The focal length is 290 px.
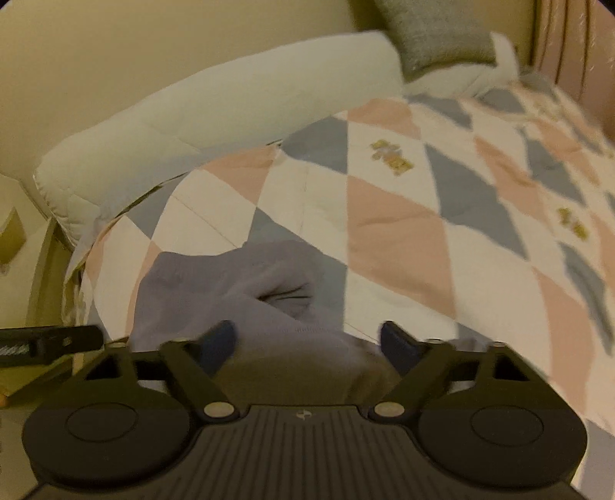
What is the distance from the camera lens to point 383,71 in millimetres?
519

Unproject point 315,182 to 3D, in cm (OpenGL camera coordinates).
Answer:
(1.5, 11.4, -40.2)

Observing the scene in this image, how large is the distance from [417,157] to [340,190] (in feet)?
0.447

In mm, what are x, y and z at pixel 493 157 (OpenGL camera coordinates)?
(325, 181, -396)

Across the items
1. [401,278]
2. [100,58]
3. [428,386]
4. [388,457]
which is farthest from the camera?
[100,58]

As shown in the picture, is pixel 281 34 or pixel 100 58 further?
pixel 281 34

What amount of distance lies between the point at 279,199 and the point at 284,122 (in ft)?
0.622

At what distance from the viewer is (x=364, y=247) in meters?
0.337

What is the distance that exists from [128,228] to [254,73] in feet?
1.192

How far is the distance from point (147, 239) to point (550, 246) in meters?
0.573

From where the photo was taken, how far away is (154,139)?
1.403 feet

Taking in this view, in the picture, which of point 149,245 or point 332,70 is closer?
point 149,245

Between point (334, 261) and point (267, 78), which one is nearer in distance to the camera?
point (334, 261)

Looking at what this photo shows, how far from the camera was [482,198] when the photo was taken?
0.350 metres

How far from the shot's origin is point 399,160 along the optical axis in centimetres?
39.6

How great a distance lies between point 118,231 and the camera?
1.218 feet

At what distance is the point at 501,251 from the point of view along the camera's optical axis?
302 millimetres

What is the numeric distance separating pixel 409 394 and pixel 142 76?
69.1 centimetres

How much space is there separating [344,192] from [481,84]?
59.6 centimetres

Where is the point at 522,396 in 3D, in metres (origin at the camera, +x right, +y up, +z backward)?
(0.056, -0.034, -0.052)

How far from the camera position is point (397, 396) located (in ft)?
0.212

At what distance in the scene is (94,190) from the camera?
16.30 inches

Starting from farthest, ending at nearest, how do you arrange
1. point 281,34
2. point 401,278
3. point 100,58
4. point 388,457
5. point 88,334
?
point 281,34, point 100,58, point 401,278, point 88,334, point 388,457
